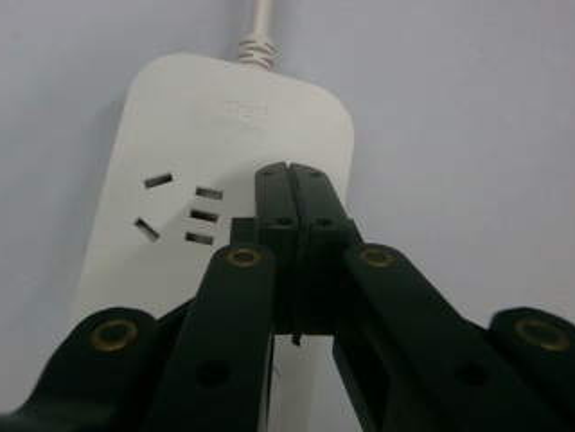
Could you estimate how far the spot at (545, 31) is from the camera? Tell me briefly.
The spot at (545, 31) lies at roughly 18.0cm from the camera.
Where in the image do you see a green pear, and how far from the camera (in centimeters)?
This image doesn't seem to have a green pear in it.
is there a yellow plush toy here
No
